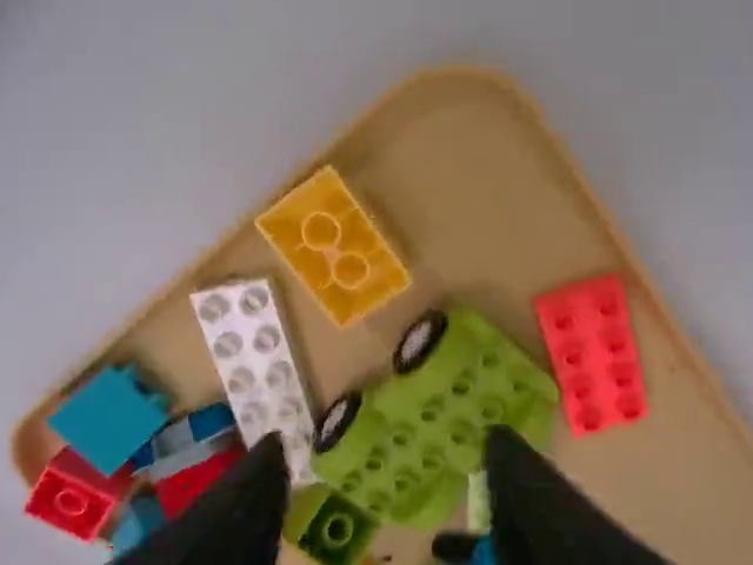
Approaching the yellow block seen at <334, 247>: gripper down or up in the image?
up

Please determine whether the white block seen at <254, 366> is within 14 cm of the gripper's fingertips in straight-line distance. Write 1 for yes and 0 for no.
1

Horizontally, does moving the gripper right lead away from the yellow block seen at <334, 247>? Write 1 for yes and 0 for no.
1

